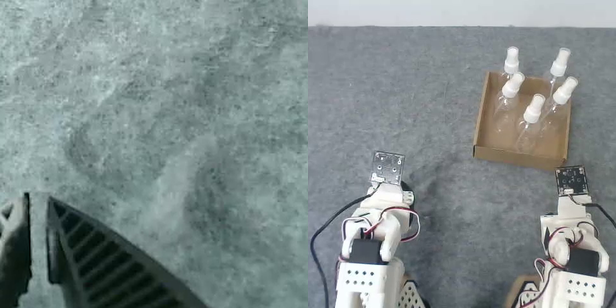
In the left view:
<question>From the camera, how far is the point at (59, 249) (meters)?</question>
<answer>Estimated at 0.12 meters.</answer>
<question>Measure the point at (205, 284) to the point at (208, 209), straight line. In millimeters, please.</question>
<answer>I get 20 millimeters.</answer>
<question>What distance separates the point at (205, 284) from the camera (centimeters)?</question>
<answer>15 centimeters.</answer>
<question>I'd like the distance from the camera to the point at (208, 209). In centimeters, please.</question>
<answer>16 centimeters.</answer>
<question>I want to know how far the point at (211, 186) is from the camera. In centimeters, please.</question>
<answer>Estimated at 16 centimeters.</answer>
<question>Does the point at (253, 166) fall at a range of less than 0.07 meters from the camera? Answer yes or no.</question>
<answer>No</answer>
